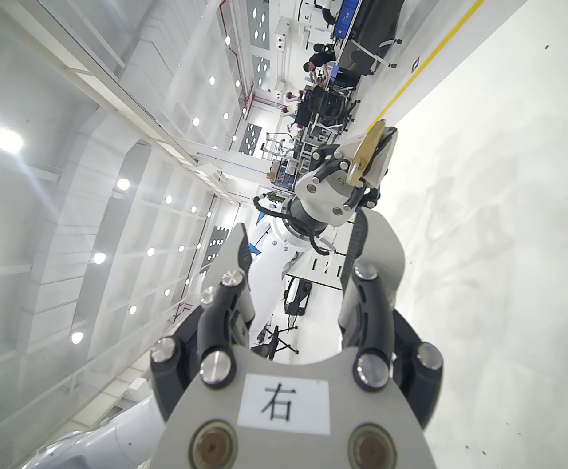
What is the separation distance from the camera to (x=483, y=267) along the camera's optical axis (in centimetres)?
22.5

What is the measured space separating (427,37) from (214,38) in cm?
486.0

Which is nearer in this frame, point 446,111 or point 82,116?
point 446,111

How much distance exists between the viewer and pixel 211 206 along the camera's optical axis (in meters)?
6.470

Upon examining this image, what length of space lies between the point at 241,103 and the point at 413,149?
7.130 m

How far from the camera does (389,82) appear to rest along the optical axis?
274.5 cm

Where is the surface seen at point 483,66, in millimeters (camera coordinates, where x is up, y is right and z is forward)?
(227, 278, 282)

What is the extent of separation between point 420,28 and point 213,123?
495.2 centimetres

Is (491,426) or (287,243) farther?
(287,243)

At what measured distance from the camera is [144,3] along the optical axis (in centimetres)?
315.4

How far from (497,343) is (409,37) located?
3487 millimetres

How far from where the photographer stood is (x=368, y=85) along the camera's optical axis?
372.7cm

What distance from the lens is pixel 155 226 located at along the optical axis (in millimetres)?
4558

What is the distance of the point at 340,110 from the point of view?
4382 millimetres

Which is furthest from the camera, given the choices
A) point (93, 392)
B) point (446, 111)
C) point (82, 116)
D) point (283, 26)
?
point (283, 26)

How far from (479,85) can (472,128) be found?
0.066m

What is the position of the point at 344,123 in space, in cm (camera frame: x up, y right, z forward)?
(211.4, 115.2, 447.7)

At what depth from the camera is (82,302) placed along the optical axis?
10.111 feet

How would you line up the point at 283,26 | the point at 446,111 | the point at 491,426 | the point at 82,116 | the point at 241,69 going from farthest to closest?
the point at 241,69 → the point at 283,26 → the point at 82,116 → the point at 446,111 → the point at 491,426

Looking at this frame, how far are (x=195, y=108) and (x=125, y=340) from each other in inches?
211.25

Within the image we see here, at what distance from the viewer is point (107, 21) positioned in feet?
8.846

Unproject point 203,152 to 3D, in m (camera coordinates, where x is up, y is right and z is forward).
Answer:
(1.762, -2.144, 5.149)

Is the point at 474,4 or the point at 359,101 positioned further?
the point at 359,101
